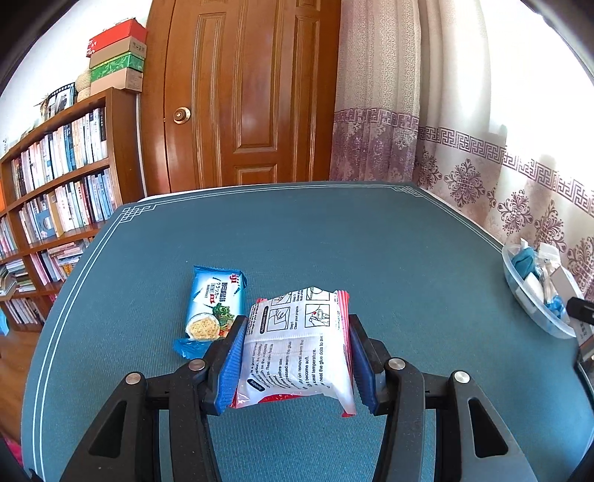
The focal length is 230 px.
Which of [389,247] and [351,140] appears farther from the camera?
[351,140]

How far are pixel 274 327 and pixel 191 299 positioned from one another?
11.4cm

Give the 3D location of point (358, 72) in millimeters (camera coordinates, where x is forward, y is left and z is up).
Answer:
(527, -189, 599)

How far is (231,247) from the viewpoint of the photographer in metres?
0.282

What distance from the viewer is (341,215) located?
1.232 feet

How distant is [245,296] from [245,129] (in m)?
0.848

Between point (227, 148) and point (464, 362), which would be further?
point (227, 148)

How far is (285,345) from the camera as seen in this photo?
0.088 meters

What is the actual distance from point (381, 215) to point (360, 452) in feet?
1.213

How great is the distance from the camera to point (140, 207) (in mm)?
380

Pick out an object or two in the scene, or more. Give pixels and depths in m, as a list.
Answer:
- biscuit (215, 300): 0.181 m
- brown panelled wooden door (241, 93): 0.714 m

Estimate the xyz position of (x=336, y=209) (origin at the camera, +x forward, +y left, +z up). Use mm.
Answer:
(392, -66, 90)

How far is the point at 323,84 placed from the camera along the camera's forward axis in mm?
769

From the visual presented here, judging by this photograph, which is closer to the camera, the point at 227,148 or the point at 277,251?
the point at 277,251

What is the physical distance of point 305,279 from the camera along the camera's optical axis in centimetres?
24.3

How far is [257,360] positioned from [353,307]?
146mm

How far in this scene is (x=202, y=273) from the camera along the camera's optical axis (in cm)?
20.6

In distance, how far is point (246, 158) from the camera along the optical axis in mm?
877
